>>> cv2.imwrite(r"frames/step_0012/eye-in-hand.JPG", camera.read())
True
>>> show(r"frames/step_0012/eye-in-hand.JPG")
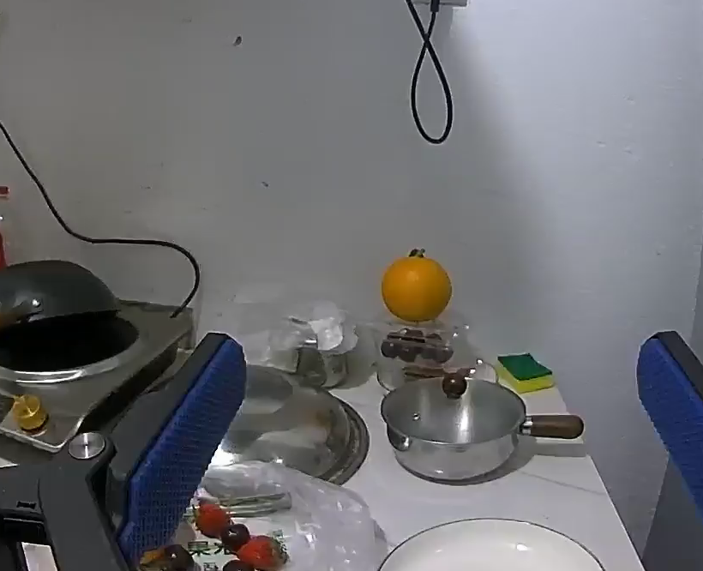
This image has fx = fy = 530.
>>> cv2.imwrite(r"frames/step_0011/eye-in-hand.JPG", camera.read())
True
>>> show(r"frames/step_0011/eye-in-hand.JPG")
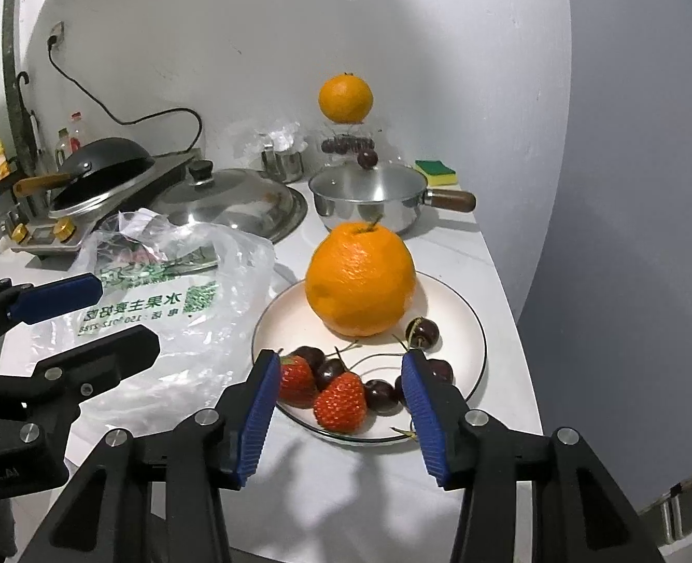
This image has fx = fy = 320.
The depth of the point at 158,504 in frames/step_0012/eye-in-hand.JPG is 8.3 cm.
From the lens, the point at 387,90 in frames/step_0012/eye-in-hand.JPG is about 78.2 cm away.
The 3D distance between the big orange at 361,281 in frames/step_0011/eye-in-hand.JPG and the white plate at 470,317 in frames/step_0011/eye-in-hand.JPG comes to 10.3 cm.
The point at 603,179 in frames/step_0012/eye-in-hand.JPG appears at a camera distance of 75.9 cm.
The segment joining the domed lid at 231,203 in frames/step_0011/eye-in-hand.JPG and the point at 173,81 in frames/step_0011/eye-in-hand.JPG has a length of 49.9 cm.
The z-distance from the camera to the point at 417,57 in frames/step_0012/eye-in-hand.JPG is 76.1 cm.
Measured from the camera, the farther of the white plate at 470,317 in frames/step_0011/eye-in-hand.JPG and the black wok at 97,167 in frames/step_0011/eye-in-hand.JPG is the black wok.
